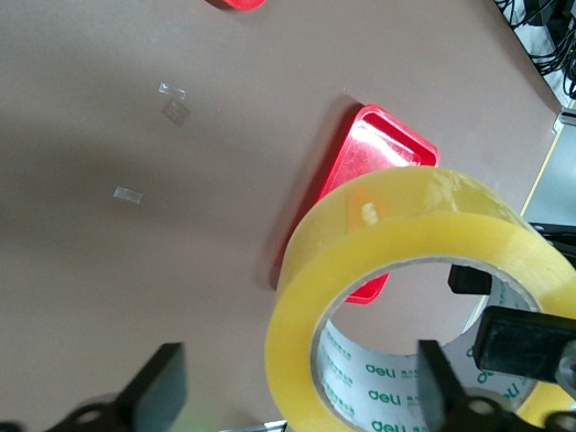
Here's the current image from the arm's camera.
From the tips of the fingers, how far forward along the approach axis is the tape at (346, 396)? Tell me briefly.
45mm in the pointing direction.
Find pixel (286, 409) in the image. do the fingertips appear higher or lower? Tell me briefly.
In the image, the fingertips appear higher than pixel (286, 409).
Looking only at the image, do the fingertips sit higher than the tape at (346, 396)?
Yes.
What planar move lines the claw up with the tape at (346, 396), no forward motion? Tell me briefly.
19mm right and 44mm down should do it.
